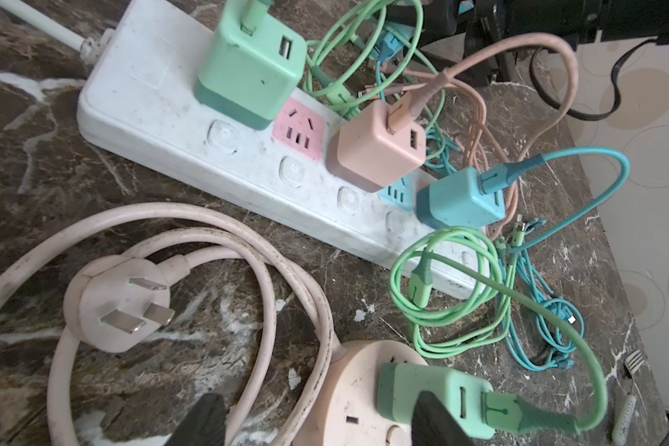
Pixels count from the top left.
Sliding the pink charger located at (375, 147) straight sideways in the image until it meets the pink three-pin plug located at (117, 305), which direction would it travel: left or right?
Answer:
left
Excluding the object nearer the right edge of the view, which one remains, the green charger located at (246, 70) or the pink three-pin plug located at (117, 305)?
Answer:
the pink three-pin plug
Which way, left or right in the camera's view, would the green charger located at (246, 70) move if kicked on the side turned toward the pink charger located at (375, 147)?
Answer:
left
